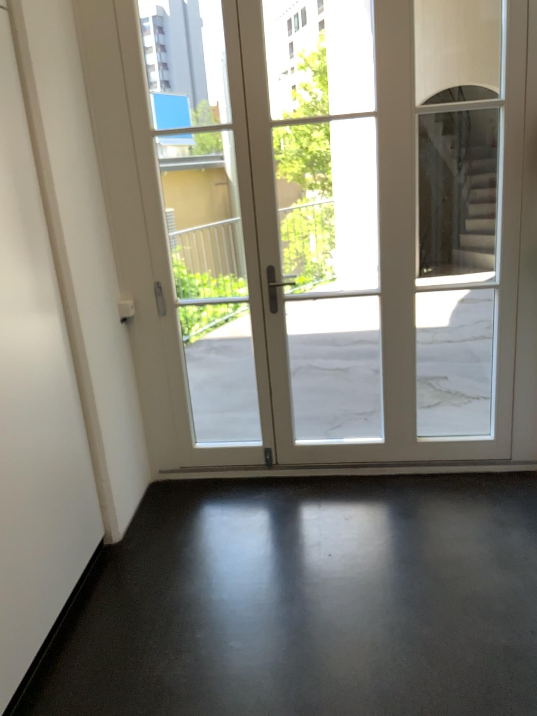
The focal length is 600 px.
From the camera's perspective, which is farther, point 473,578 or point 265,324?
point 265,324

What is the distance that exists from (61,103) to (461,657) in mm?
2420

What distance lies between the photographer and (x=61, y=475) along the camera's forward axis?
7.38 feet

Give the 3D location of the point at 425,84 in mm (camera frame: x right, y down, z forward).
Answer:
(674, -1137, 2566)

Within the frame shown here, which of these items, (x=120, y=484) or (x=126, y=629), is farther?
(x=120, y=484)

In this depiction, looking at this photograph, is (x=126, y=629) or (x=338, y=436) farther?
(x=338, y=436)

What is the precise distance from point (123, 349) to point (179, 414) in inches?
17.6

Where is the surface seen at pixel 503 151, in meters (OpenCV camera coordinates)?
(1.01, -0.85, 2.56)

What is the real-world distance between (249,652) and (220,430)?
1302mm

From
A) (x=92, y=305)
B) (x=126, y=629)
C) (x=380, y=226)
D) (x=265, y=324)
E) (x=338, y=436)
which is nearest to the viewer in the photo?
(x=126, y=629)

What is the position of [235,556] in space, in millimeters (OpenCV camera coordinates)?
(-136, 869, 2529)

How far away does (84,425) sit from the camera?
2.46m

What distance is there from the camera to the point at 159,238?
9.39 feet

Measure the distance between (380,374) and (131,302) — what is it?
1267 mm

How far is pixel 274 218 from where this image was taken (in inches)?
109

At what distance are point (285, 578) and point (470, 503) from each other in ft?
3.22

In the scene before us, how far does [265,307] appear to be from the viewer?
290 cm

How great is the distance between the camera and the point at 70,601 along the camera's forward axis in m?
2.26

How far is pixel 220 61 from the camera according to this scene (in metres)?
2.61

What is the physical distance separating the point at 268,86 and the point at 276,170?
35cm

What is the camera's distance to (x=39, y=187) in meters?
2.17

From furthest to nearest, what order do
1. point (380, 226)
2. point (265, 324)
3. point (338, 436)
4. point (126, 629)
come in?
point (338, 436) > point (265, 324) > point (380, 226) > point (126, 629)

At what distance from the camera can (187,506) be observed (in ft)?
9.65
